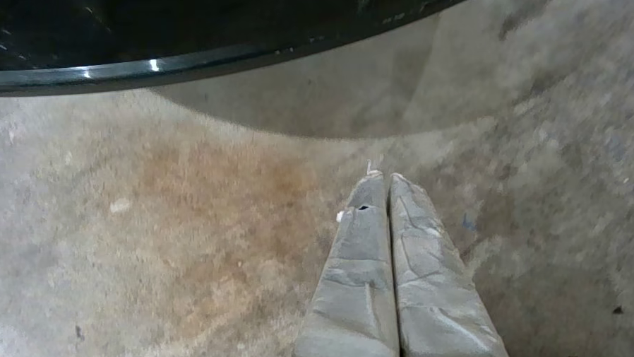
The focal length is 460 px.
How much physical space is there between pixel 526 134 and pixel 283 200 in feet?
1.147

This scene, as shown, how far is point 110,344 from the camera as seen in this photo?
0.595 metres

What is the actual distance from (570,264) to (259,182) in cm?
44.1

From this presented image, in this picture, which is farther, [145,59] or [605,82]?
[605,82]

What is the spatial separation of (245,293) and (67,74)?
1.489 ft

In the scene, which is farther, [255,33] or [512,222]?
[512,222]

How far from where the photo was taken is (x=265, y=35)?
190 millimetres

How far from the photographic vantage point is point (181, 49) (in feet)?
0.626

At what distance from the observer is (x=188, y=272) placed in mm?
607

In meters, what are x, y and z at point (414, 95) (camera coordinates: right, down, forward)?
(0.136, -0.115, 0.638)

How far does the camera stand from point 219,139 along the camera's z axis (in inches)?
24.92

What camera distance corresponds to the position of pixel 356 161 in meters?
0.625

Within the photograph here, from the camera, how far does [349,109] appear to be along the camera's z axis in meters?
0.636

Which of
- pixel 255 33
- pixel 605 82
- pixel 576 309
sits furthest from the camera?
pixel 605 82

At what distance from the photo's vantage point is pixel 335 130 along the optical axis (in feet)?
2.074

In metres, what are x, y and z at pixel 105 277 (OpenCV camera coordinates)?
(-0.278, 0.131, 0.608)

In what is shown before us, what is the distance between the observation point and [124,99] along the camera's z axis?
2.117ft

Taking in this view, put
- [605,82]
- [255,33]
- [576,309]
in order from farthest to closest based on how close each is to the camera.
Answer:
1. [605,82]
2. [576,309]
3. [255,33]

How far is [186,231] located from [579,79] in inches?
23.17

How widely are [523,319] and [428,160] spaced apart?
0.826ft

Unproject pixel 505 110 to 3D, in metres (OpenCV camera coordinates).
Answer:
(0.265, -0.095, 0.633)

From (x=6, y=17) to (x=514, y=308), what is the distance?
608mm

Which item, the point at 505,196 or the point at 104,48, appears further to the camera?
the point at 505,196
